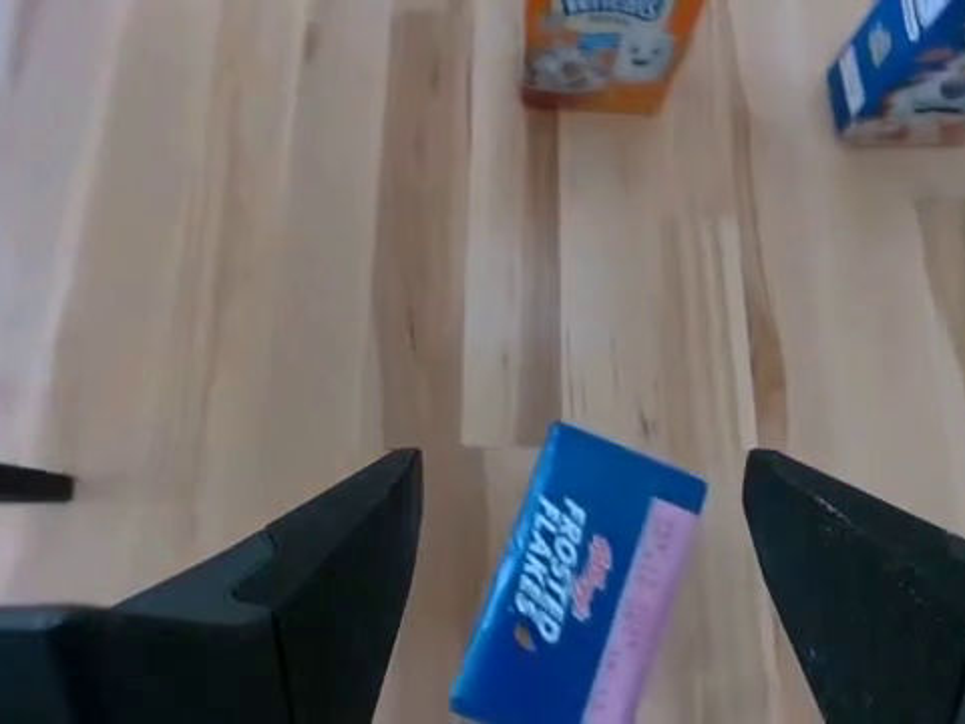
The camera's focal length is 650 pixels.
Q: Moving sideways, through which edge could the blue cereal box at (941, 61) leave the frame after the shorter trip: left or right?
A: right
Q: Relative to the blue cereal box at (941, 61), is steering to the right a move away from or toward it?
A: toward
